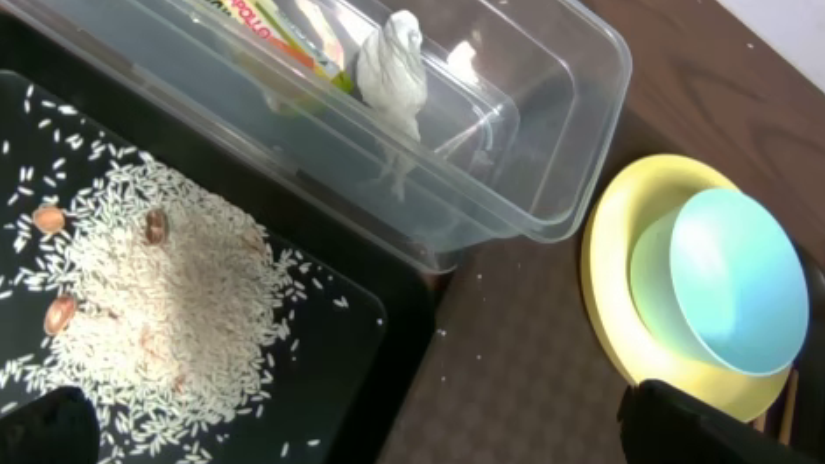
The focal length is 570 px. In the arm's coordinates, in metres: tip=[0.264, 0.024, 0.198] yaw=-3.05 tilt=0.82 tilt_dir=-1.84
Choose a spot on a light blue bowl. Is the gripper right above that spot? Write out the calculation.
Light blue bowl: at (719, 282)
Spot straight below the gripper: (201, 400)
Gap right in the image ~ 0.352 m
Gap up in the image ~ 0.082 m
Image right, in the arm's axes = (cos(yaw), sin(yaw)) = (cos(-3.05), sin(-3.05)) = (-0.996, -0.091)
Image up, in the arm's axes = (-sin(yaw), cos(yaw)) = (0.091, -0.996)
Move = gap right * image right + gap up * image up = 0.352 * (-0.996, -0.091) + 0.082 * (0.091, -0.996) = (-0.343, -0.114) m
Target = tip + move = (0.264, 0.024) + (-0.343, -0.114) = (-0.079, -0.090) m
Distance to move = sqrt((-0.343)**2 + (-0.114)**2) = 0.361 m
Lined up (within 0.02 m)? 0.361 >= 0.02, so no
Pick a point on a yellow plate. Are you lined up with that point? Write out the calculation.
Yellow plate: at (659, 181)
Spot straight below the gripper: (201, 400)
Gap right in the image ~ 0.320 m
Gap up in the image ~ 0.159 m
Image right, in the arm's axes = (cos(yaw), sin(yaw)) = (cos(-3.05), sin(-3.05)) = (-0.996, -0.091)
Image up, in the arm's axes = (-sin(yaw), cos(yaw)) = (0.091, -0.996)
Move = gap right * image right + gap up * image up = 0.320 * (-0.996, -0.091) + 0.159 * (0.091, -0.996) = (-0.304, -0.187) m
Target = tip + move = (0.264, 0.024) + (-0.304, -0.187) = (-0.040, -0.163) m
Distance to move = sqrt((-0.304)**2 + (-0.187)**2) = 0.357 m
Lined up (within 0.02 m)? 0.357 >= 0.02, so no
